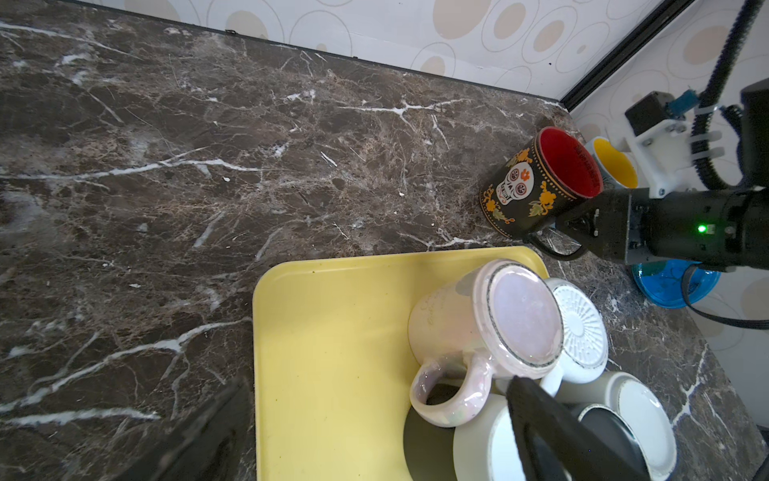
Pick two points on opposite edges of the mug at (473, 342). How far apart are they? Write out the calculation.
Actual size ≈ 13.6 cm
Edge pixels: (415, 377), (553, 295)
Size in pixels = √((553 - 415)² + (377 - 295)²) = 161 px
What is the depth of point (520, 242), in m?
0.411
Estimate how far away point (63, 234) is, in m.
0.218
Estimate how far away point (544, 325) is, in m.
0.203
